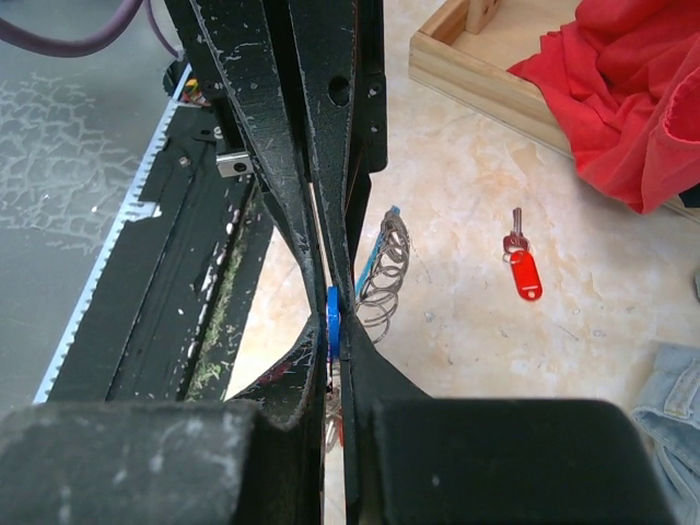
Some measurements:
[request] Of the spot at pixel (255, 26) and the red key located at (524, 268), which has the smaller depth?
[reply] The spot at pixel (255, 26)
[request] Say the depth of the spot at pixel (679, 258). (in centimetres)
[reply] 38.9cm
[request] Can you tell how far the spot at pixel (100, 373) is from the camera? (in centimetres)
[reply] 38.1cm
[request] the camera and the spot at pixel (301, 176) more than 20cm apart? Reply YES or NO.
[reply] NO
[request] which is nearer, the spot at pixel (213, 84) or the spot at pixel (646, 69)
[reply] The spot at pixel (213, 84)
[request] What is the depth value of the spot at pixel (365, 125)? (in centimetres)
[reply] 17.4cm
